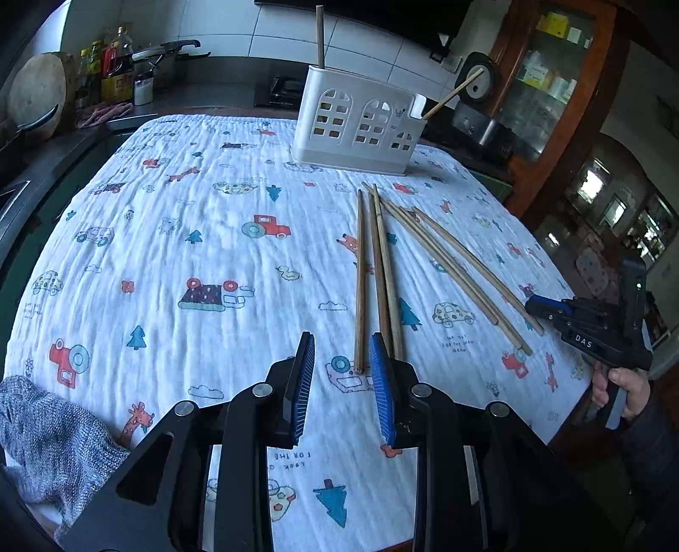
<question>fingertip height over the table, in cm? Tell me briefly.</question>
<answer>The tips are 4.4 centimetres up.</answer>
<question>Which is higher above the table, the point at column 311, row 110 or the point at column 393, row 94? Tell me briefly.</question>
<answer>It's the point at column 393, row 94.</answer>
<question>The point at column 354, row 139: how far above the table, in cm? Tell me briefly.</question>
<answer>Its height is 5.0 centimetres.</answer>
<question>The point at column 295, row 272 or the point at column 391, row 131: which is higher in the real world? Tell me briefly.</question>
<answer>It's the point at column 391, row 131.</answer>
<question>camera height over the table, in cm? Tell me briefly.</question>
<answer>It's 15.9 centimetres up.</answer>
